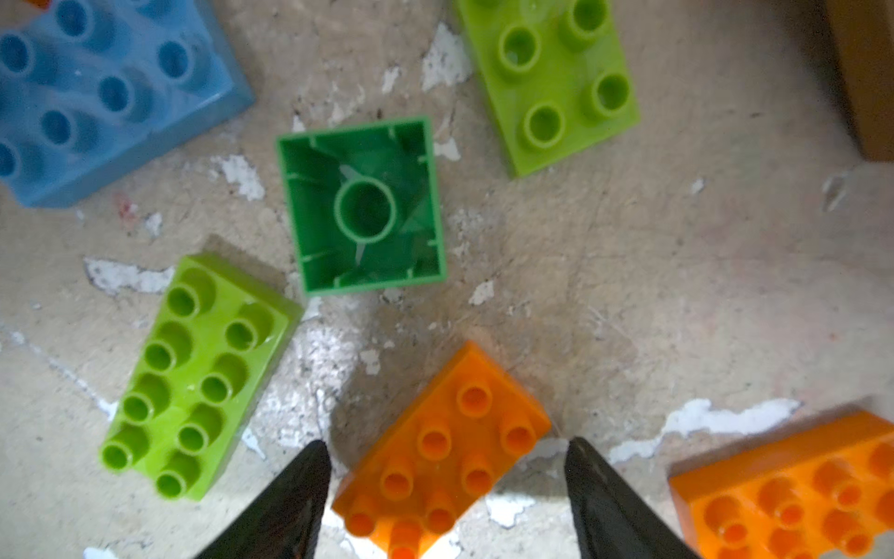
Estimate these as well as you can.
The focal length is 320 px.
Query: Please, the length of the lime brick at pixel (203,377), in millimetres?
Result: 64mm.
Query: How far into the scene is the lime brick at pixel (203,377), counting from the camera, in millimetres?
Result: 81mm.
